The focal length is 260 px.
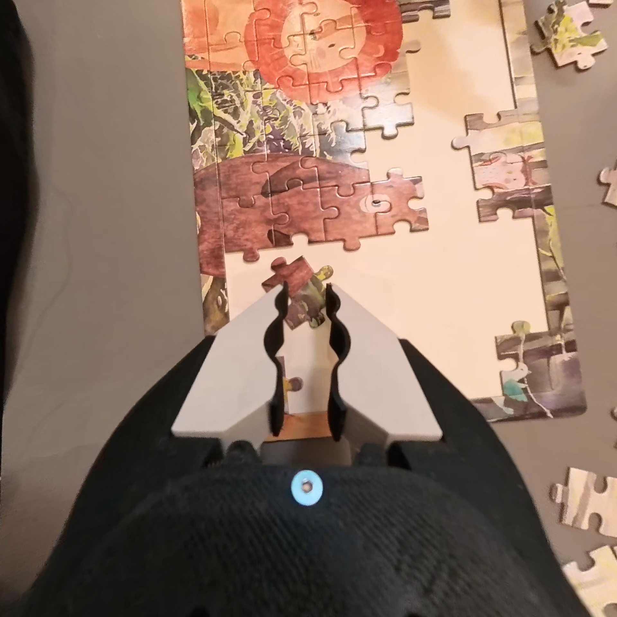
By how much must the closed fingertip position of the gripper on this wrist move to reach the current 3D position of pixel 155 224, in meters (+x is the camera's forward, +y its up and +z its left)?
(0.011, 0.039, 0.097)

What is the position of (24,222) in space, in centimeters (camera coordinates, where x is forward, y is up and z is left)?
(16.7, 5.5, 18.3)

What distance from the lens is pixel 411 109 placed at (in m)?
0.162

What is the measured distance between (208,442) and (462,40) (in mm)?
258

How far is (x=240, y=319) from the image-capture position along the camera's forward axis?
0.102 metres

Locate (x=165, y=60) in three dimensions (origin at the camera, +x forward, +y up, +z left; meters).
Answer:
(0.170, 0.163, 0.094)

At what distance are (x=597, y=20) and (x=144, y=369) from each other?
35.6 centimetres

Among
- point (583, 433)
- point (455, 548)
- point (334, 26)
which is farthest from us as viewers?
point (334, 26)

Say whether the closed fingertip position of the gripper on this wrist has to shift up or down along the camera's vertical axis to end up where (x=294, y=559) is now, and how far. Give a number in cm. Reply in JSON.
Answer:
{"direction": "down", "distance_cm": 5.5}

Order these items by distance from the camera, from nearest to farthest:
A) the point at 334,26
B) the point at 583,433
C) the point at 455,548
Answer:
the point at 455,548 < the point at 583,433 < the point at 334,26

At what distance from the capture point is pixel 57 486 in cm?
15.5

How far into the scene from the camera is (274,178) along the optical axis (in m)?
0.163

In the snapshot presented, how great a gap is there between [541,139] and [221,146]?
19.9 centimetres

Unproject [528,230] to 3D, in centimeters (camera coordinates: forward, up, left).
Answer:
(15.6, 4.7, -13.2)

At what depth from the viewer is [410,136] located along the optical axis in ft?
0.531

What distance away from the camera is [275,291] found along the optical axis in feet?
0.401

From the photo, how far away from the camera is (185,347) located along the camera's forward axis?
158 millimetres

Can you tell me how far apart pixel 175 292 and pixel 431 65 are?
21.6 cm

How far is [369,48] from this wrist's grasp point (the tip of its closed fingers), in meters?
0.158

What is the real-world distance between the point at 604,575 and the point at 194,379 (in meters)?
0.242

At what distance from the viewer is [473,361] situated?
152 millimetres

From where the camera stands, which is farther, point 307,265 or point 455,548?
point 307,265

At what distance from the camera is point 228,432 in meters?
0.063

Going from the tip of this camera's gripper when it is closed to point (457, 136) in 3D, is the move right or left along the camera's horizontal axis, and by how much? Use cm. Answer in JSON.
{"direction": "right", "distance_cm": 9.3}

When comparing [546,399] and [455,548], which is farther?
[546,399]

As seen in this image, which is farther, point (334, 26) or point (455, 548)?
point (334, 26)

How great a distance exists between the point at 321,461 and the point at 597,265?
20.0 cm
